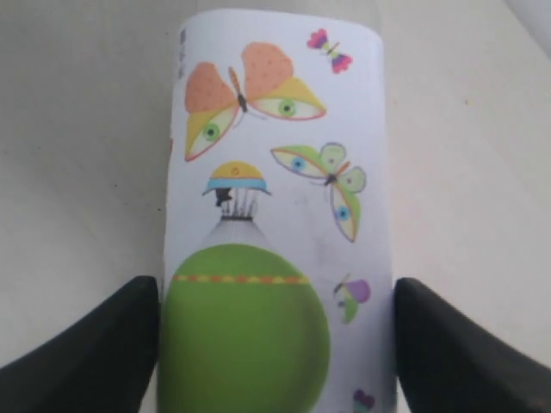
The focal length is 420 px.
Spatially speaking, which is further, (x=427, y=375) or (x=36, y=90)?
(x=36, y=90)

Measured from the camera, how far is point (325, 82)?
113 mm

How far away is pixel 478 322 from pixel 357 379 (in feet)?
0.329

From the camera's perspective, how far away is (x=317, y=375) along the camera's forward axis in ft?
0.317

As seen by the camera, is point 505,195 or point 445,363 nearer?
point 445,363

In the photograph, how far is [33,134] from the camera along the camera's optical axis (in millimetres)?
165

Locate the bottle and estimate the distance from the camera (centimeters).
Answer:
(275,172), 10.7 centimeters

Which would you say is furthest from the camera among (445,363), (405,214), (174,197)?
(405,214)

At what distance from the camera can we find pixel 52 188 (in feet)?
0.532

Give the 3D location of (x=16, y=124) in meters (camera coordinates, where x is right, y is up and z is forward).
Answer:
(-0.099, 0.026, 0.165)

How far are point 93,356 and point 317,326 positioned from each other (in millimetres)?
48

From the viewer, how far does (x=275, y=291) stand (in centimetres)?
9.9

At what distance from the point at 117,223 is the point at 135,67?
64mm

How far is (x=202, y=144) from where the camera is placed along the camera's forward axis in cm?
11.1

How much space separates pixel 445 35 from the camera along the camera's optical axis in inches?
7.81

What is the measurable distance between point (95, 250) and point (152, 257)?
0.021 m

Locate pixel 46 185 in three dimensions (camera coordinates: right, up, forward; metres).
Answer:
(-0.086, 0.002, 0.162)

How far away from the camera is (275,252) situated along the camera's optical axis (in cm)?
10.1
